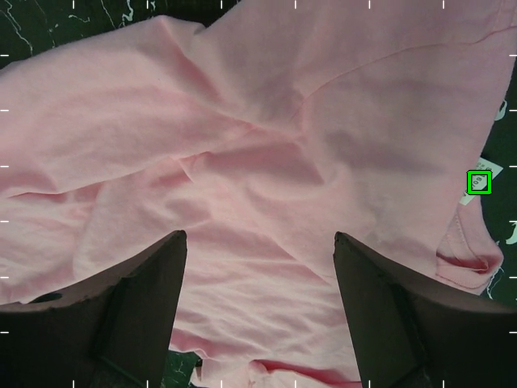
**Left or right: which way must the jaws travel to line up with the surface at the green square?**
right

